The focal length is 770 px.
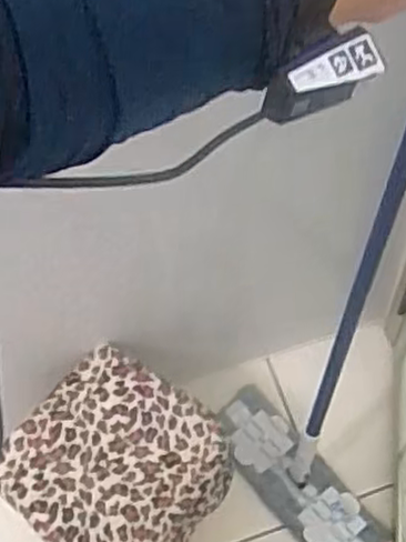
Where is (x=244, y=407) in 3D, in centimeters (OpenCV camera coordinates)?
(7.5, 24.2, 137.6)

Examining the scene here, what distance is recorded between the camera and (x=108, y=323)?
4.751 ft

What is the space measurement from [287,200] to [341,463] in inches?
18.19

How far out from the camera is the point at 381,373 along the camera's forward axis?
1.397 metres

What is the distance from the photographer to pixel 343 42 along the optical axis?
41.3 centimetres

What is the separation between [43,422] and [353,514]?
52.9 centimetres

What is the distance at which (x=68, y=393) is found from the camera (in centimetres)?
115.8

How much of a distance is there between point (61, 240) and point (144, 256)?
0.479 feet

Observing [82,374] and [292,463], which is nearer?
[82,374]

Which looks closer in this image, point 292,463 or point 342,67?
point 342,67

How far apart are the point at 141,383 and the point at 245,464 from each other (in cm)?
29.0

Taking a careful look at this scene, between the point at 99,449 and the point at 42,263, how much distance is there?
0.389 meters

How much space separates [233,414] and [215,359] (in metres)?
0.127

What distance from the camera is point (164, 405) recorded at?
1137mm

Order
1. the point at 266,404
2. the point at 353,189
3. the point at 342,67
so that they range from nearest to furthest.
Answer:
1. the point at 342,67
2. the point at 353,189
3. the point at 266,404

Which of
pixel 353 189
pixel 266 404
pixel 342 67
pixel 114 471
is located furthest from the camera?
pixel 266 404

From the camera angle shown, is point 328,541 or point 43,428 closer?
point 43,428

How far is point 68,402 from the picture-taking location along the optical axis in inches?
45.39

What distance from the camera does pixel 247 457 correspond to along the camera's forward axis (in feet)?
4.388

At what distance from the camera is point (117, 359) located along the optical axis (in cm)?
117.3

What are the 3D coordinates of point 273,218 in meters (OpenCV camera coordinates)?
(0.119, -0.089, 1.288)

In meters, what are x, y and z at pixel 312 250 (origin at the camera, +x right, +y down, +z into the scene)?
(0.188, -0.036, 1.319)

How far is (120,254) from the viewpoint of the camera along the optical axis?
4.486 ft
